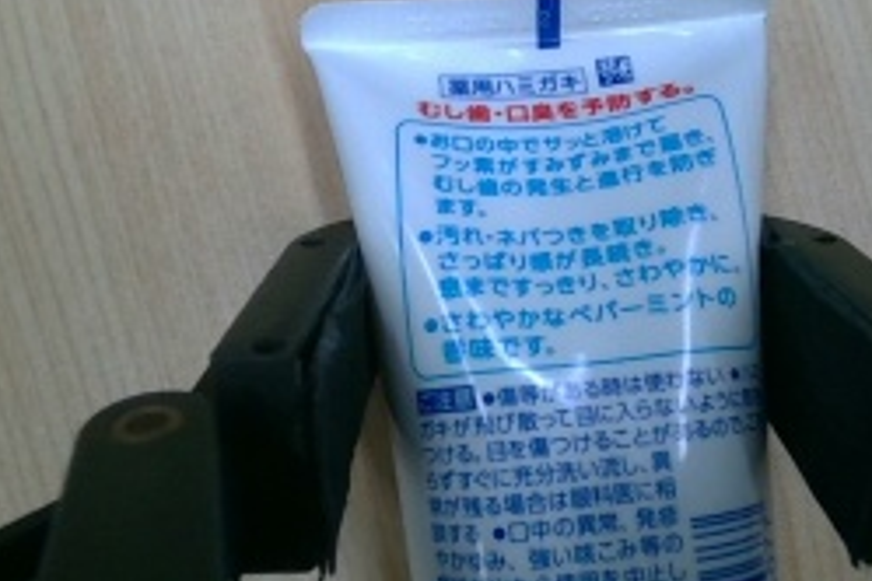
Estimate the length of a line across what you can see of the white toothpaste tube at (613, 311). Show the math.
Actual size ≈ 4.0 cm
Edges: (381, 316), (759, 309)
Size in the image = √((759 − 381)² + (316 − 309)²) = 378 px
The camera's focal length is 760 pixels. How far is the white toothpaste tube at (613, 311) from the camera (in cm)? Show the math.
Depth = focal length × actual size / size in the image = 760 × 4.0 / 378 = 8.0 cm
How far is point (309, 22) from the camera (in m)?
0.084
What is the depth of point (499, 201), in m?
0.079
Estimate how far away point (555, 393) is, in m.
0.077
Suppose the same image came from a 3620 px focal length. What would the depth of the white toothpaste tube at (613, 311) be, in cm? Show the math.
Depth = focal length × actual size / size in the image = 3620 × 4.0 / 378 = 38.3 cm
